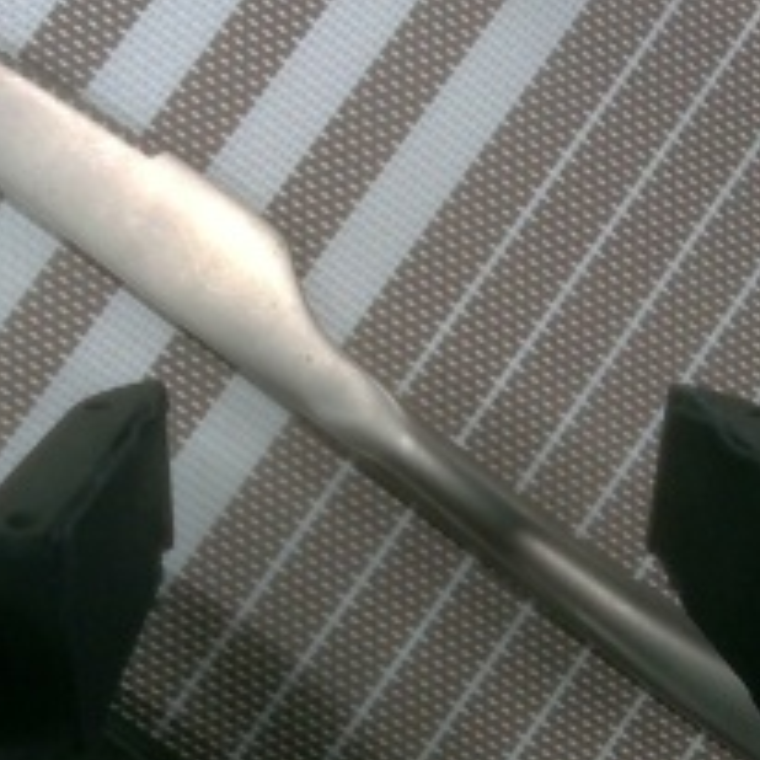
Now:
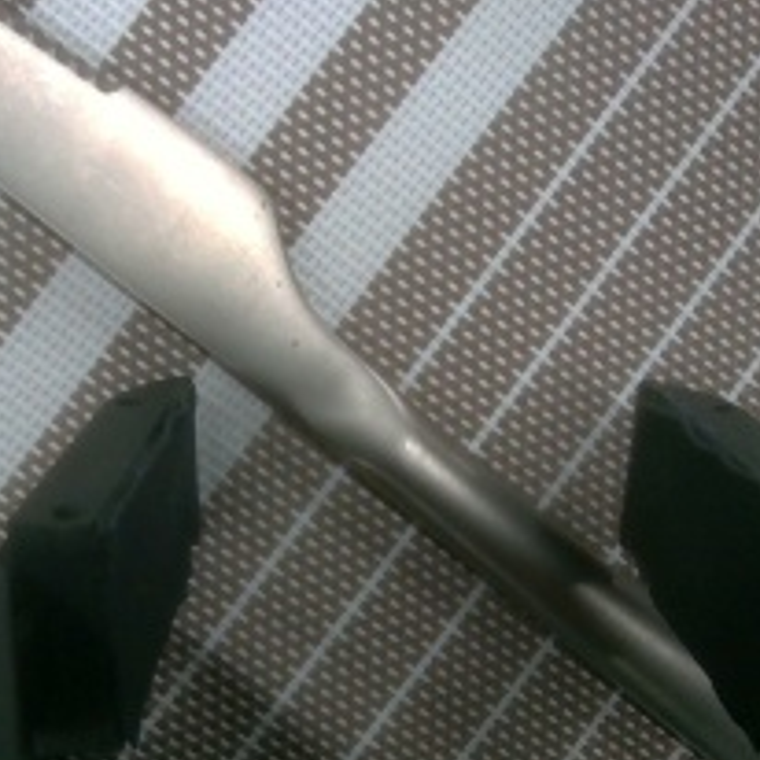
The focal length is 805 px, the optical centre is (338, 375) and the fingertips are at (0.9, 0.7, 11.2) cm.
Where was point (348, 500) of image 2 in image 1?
[355, 489]
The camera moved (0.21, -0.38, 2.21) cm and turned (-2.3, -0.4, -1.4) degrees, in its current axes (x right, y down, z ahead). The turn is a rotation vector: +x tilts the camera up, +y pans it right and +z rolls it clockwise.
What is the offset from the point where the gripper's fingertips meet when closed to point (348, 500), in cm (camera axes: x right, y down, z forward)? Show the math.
In image 1: (355, 489)
Lens distortion: small
Without the rotation = (355, 489) rotated by (2.3, 0.4, 1.4) degrees = (358, 457)
Parallax in y = 457 − 500 = -43 px
Pixels from centre = 457 − 375 = 82 px
Depth = (focal length × move down − pixels from centre × move ahead) / parallax = (805 × (-0.38) − 82 × 2.21) / (-43) = (-305.9 − 181.22) / (-43) = -487.12 / (-43) = 11.3 cm
Right of the camera = (x − centre x) × depth / focal length = (348 − 338) × 11.3 / 805 = 0.1 cm
Down from the camera = (y − centre y) × depth / focal length = (500 − 375) × 11.3 / 805 = 1.8 cm
From the fingertips = (right, down, depth) − fingertips = (0.1, 1.8, 11.3) − (0.9, 0.7, 11.2) = (-0.8, 1.1, 0.1) cm
If I closed now, would that point be between the fingertips? maybe
